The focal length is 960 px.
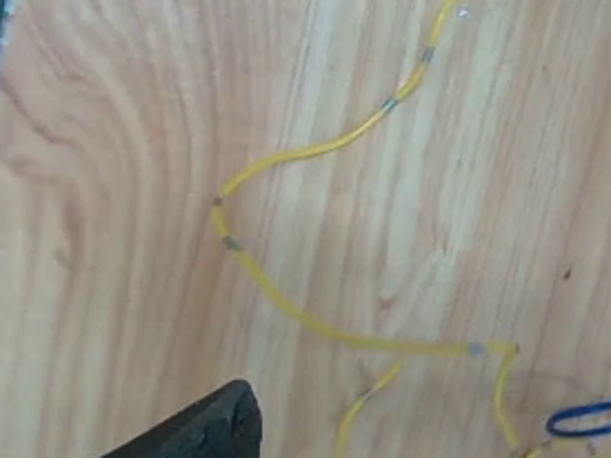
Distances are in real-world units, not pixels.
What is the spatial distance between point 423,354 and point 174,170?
0.211ft

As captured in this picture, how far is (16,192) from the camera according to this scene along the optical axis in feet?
0.636

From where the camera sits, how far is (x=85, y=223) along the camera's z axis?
7.71 inches

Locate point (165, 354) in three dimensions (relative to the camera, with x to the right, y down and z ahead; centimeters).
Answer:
(-2.7, 2.5, 20.0)

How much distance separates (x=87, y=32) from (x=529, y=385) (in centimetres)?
11.7

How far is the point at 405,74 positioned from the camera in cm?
20.0

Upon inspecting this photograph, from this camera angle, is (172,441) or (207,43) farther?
(207,43)

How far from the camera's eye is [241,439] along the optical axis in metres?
0.128

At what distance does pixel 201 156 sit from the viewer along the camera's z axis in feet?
0.647

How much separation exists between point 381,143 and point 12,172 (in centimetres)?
7.0

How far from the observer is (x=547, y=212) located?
20.8 cm

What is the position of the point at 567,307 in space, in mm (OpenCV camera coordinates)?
(60, 18, 211)

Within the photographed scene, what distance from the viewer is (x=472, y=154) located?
8.04 inches

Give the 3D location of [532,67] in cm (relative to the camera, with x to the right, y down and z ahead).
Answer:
(4.9, -3.5, 20.4)

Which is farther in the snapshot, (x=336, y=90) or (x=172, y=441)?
(x=336, y=90)

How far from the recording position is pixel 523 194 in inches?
8.14

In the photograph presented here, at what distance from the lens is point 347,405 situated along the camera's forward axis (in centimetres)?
20.7

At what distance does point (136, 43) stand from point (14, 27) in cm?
2.1

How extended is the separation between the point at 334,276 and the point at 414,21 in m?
0.055

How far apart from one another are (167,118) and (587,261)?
0.095 meters
